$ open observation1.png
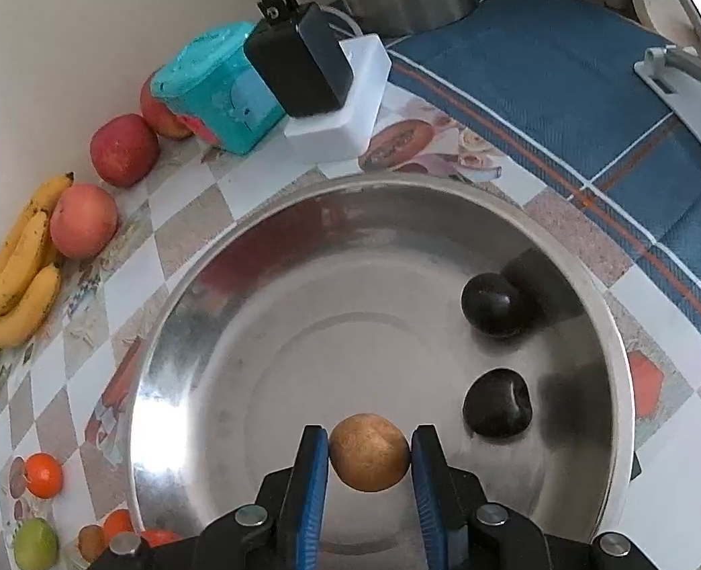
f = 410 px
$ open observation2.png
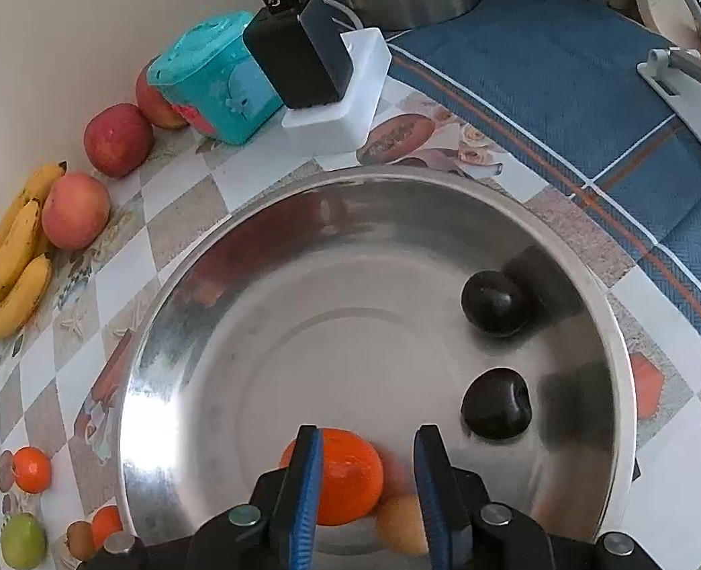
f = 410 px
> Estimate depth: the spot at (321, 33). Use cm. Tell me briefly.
Approximately 20.6 centimeters.
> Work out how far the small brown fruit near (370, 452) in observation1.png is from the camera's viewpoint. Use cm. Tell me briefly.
Depth: 11.3 centimeters.
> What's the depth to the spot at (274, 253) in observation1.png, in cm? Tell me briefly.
Looks like 22.4 centimeters.
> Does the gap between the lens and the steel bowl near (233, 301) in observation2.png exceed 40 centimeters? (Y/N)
N
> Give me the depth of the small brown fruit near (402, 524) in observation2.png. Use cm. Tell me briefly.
Maybe 13.1 centimeters.
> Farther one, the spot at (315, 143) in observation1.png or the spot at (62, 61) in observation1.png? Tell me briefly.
That's the spot at (62, 61) in observation1.png.
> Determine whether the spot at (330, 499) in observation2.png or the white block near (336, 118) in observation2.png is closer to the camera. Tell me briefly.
It's the spot at (330, 499) in observation2.png.
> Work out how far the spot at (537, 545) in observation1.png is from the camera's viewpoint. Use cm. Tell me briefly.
5.9 centimeters from the camera.
